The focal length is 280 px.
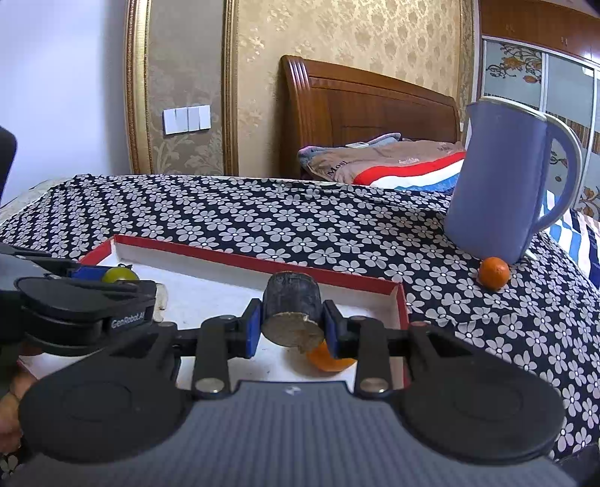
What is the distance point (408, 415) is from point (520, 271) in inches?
15.83

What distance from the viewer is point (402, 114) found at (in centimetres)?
149.9

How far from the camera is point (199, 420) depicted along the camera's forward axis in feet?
0.15

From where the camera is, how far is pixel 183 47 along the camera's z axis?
0.76m

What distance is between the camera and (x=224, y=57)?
858mm

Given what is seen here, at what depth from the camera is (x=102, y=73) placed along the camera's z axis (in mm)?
692

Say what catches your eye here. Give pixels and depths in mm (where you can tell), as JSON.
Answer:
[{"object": "blue jug", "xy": [498, 187], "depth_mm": 306}, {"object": "flowered tablecloth", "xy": [262, 224], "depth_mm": 400}, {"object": "orange fruit", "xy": [327, 359]}]

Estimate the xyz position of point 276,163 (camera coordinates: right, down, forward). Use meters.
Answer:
(-0.065, -0.336, 1.250)

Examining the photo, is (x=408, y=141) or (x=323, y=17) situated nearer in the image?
(x=323, y=17)

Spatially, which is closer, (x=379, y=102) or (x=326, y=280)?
(x=326, y=280)

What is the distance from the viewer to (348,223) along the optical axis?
41.9cm

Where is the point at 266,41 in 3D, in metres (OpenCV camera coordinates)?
(-0.105, -0.819, 0.960)

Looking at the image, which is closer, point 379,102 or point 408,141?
point 379,102

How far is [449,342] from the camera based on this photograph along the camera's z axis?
70mm

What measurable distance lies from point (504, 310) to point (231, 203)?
16.72 inches

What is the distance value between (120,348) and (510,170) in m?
0.43

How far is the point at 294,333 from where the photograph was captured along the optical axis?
12.4 cm

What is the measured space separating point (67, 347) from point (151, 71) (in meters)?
0.97
